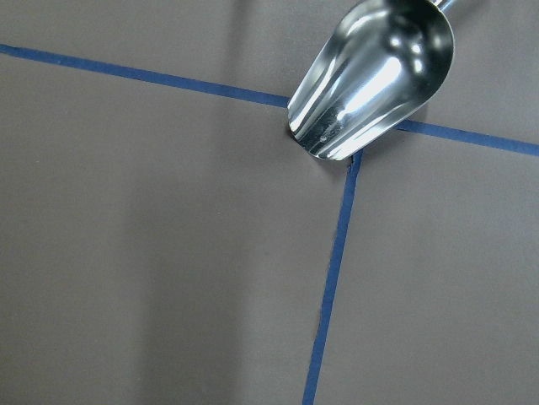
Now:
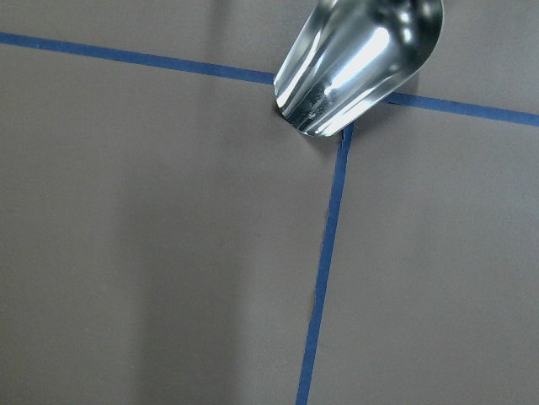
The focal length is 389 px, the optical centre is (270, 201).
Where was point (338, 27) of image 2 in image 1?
[353, 55]
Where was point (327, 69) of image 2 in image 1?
[340, 95]
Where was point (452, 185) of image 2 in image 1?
[458, 211]
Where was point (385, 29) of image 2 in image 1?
[397, 59]
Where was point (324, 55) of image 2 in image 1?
[338, 81]
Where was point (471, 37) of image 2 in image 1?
[479, 69]
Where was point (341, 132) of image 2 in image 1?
[351, 157]
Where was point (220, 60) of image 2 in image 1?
[235, 82]
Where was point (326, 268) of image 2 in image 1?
[332, 288]
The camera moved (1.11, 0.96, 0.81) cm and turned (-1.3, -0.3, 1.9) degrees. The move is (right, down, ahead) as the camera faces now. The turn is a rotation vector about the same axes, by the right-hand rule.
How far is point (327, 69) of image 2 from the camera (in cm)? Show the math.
Match in image 1: (340, 95)
Lens distortion: small
With the camera's turn undone = (340, 95) rotated by (1.3, 0.3, -1.9) degrees = (339, 83)
Shift in y = 83 - 69 = 14 px
Pixels from centre = 83 - 201 = -118 px
Depth = (focal length · move down - pixels from centre · move ahead) / shift = (389 · 0.96 - (-118) · 0.81) / 14 = (373.44 - (-95.58)) / 14 = 469.02 / 14 = 33.5 cm
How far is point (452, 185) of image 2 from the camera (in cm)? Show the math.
Match in image 1: (458, 211)
Lens distortion: small
With the camera's turn undone = (458, 211) rotated by (1.3, 0.3, -1.9) degrees = (461, 196)
Shift in y = 196 - 185 = 11 px
Pixels from centre = 196 - 201 = -5 px
Depth = (focal length · move down - pixels from centre · move ahead) / shift = (389 · 0.96 - (-5) · 0.81) / 11 = (373.44 - (-4.05)) / 11 = 377.49 / 11 = 34.3 cm
